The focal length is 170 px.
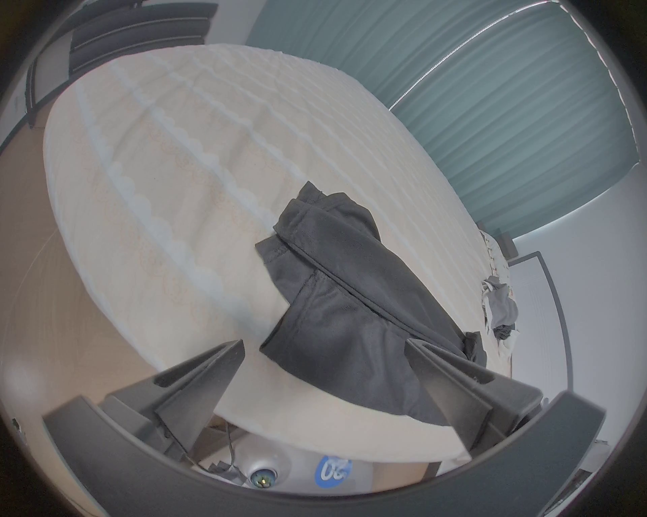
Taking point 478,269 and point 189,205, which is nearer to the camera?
point 189,205

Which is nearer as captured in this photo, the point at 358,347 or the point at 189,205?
the point at 189,205

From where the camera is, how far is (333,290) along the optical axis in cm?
16.5

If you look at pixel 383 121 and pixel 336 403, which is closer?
pixel 336 403

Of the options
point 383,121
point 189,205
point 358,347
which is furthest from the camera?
point 383,121

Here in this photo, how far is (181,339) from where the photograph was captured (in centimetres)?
9.4

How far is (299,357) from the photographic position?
0.123 meters

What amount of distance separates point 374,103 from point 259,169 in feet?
3.178

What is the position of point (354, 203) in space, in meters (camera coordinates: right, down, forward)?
(0.042, -0.072, 0.222)

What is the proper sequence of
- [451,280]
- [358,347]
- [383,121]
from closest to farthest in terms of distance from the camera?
[358,347]
[451,280]
[383,121]

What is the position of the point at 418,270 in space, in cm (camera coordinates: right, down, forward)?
(16.7, 2.0, 28.1)

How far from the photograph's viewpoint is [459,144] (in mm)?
998

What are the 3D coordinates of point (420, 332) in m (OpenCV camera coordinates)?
(0.132, 0.099, 0.206)

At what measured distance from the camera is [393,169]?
38.8 centimetres

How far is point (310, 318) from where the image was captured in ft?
0.460

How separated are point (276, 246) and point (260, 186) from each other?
66 mm

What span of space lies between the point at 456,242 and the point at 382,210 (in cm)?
43.2

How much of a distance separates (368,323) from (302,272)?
85 mm

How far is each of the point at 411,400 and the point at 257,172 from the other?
12.48 inches

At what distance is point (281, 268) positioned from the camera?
0.489 feet

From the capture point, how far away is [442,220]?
48.6 cm

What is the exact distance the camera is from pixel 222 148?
0.152 m

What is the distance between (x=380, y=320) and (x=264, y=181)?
0.633ft
